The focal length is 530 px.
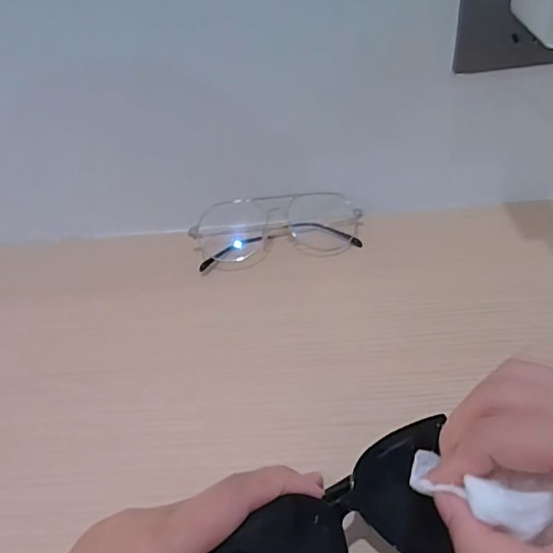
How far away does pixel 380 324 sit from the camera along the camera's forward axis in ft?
1.140

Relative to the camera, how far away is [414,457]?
0.809 feet

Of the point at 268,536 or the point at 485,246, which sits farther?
the point at 485,246

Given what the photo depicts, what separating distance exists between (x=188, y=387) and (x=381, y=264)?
164 mm

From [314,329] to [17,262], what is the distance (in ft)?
0.786

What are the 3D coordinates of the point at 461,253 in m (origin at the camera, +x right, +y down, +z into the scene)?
(0.135, -0.017, 0.382)

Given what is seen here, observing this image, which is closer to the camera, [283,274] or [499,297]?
[499,297]

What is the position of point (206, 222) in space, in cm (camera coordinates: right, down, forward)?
(-5.4, -4.2, 41.0)

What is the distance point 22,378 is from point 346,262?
0.772 ft

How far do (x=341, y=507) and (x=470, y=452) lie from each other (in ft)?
0.203

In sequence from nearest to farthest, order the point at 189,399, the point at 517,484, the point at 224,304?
the point at 517,484 → the point at 189,399 → the point at 224,304

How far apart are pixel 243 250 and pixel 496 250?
0.612ft

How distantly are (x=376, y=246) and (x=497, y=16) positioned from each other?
0.168 meters

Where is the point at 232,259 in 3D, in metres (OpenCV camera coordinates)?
(-0.034, -0.013, 0.404)

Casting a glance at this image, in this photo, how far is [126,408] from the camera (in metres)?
0.314

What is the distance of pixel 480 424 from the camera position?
0.220 m

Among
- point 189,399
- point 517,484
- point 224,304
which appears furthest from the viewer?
point 224,304

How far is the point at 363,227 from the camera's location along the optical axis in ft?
1.373

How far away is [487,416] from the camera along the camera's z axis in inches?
8.71

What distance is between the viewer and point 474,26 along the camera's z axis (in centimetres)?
32.9

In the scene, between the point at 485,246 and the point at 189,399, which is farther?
the point at 485,246

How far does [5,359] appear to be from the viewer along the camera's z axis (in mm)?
351

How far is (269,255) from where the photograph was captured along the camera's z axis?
1.334 ft
